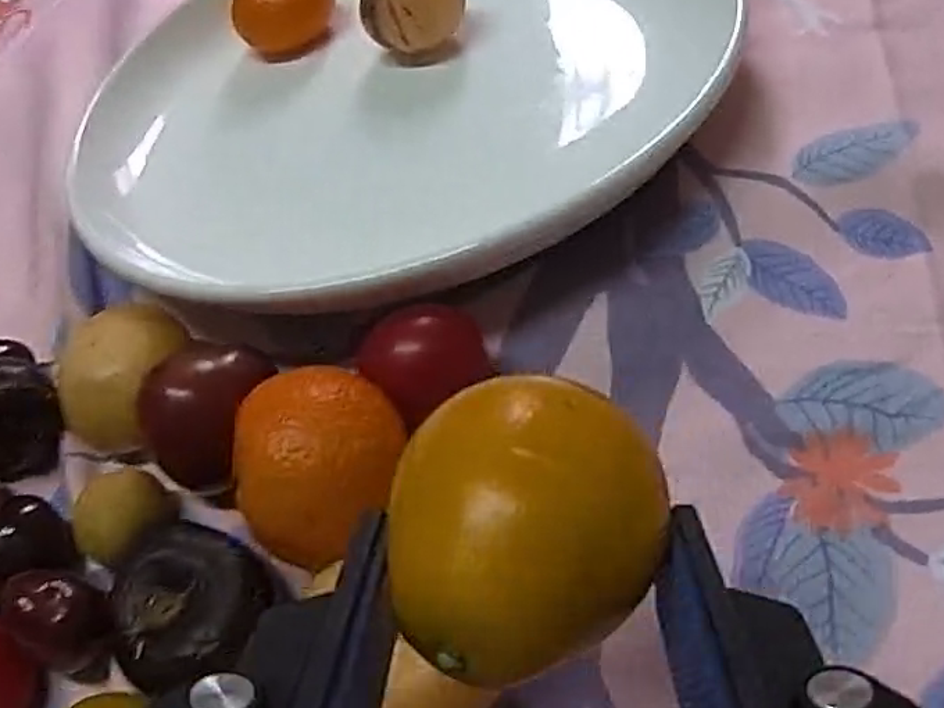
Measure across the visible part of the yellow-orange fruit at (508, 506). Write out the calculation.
Physical size ≈ 3.7 cm
Endpoints: (448, 398), (586, 644)
Apparent size = √((586 − 448)² + (644 − 398)²) = 282 px
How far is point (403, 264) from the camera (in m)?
0.21
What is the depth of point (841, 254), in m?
0.23
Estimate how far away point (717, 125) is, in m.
0.27
